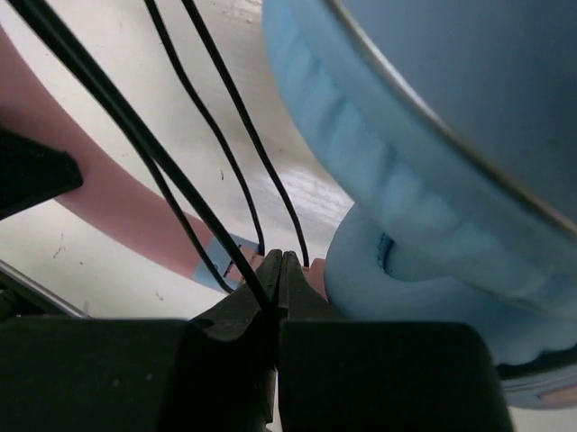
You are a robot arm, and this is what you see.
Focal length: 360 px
Of pixel (192, 133) and pixel (99, 285), nearest the camera position is pixel (192, 133).
Measured from the camera, pixel (407, 336) is 3.3 centimetres away.
In camera coordinates, pixel (99, 257) has a depth of 32.3 centimetres.
